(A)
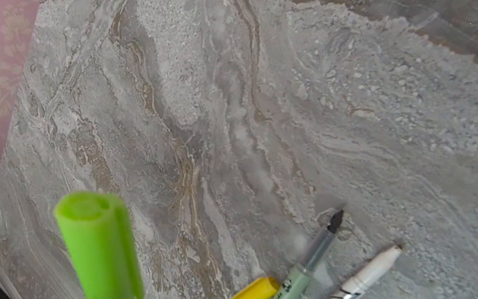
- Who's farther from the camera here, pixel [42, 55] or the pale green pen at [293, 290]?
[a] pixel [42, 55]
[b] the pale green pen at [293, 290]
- a
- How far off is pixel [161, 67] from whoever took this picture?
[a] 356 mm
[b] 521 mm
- a
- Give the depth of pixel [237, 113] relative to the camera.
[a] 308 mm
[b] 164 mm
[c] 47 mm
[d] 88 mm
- a
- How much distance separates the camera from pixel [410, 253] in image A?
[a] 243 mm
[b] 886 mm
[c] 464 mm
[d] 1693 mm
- a
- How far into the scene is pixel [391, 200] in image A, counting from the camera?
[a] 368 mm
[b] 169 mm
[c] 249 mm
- c
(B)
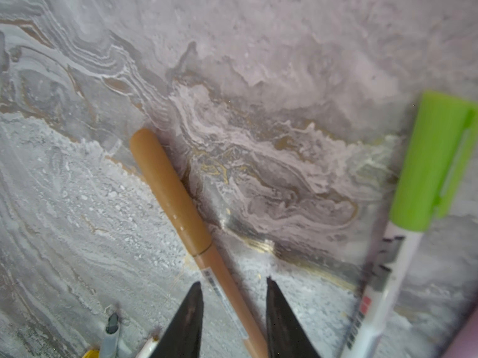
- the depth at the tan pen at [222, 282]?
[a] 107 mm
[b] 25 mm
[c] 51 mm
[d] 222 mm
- a
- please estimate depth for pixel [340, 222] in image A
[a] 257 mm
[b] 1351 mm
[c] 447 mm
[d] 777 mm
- a
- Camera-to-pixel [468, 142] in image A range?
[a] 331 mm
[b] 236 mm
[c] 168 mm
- b
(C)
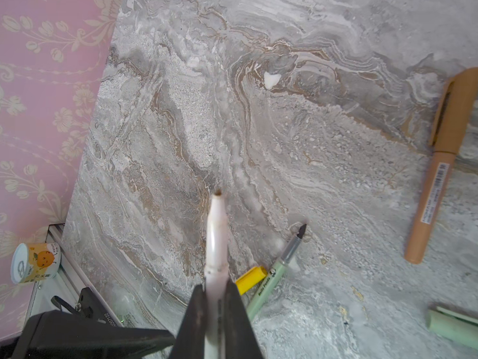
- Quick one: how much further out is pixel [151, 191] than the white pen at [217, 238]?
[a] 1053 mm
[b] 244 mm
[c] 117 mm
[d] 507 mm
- b
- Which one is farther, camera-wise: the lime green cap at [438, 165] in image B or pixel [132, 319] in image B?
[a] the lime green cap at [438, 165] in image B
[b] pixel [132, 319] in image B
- b
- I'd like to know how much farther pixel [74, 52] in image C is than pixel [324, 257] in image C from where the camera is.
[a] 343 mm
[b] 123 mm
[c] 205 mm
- c
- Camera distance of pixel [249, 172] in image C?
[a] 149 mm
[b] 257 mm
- b
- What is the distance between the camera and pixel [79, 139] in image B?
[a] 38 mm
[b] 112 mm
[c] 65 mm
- b
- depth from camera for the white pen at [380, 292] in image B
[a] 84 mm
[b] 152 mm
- a
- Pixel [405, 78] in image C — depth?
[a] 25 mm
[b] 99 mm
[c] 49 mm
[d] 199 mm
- d
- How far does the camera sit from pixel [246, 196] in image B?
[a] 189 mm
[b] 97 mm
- b
